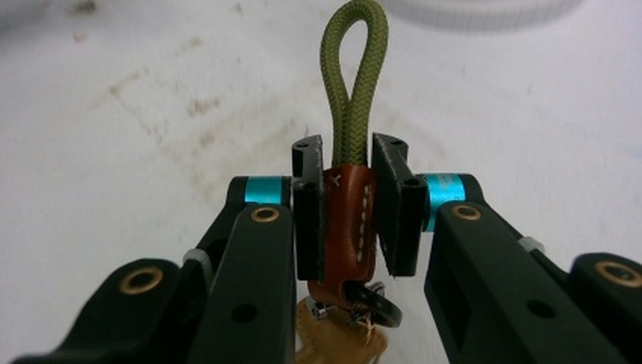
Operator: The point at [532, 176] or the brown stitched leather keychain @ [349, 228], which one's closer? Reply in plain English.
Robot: Should be the brown stitched leather keychain @ [349, 228].
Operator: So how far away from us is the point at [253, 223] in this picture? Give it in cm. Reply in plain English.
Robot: Estimated at 7.2 centimetres.
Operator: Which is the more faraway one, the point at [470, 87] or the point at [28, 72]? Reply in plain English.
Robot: It would be the point at [28, 72].
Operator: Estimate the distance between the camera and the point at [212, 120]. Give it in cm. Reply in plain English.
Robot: Close to 20.0 centimetres.
